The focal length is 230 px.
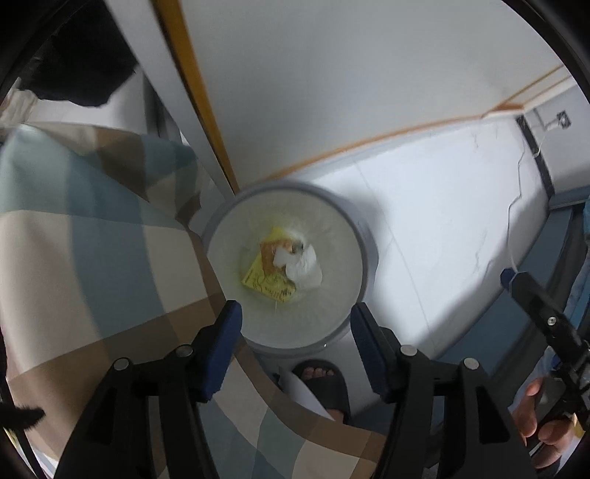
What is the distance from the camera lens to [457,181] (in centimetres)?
51.8

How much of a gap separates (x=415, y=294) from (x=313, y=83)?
1.644 feet

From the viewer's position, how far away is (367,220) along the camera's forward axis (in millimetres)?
480

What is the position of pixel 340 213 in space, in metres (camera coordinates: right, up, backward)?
(0.053, 0.043, -0.258)

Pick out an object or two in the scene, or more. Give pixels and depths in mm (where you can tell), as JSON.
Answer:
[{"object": "white tiled floor", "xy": [442, 228], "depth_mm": 504}, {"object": "orange trim strip", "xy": [368, 144], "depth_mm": 345}, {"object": "round white trash bin", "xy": [332, 324]}, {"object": "crumpled white tissue", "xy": [302, 264], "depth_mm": 379}, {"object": "black sandal", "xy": [325, 379], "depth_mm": 403}]

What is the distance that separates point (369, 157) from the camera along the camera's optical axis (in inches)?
19.14

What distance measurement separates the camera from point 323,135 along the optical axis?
0.882 ft

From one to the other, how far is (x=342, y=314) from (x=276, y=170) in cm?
22.1

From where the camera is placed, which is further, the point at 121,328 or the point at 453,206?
the point at 453,206

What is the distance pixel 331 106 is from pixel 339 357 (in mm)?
475

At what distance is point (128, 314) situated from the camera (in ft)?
0.294

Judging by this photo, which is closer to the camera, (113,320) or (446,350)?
(113,320)

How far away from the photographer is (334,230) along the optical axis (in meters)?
0.292

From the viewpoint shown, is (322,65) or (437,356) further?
(437,356)

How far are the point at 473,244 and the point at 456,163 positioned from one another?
0.817 feet

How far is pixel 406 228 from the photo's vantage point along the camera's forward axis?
491mm

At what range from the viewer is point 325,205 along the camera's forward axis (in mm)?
263

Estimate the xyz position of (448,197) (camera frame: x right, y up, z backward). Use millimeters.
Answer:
(429, 149, -511)
